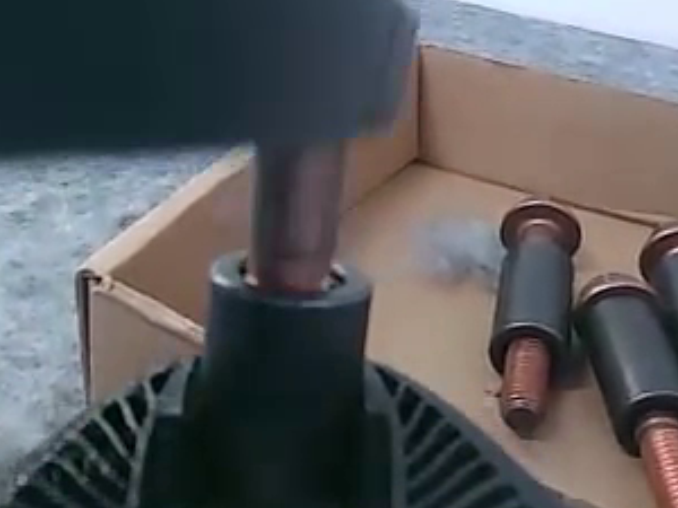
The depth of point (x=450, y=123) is 314 millimeters.
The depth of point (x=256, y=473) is 119 millimeters.
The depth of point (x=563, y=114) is 294 millimeters.
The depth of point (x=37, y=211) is 294 millimeters.
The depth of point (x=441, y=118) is 315 millimeters.
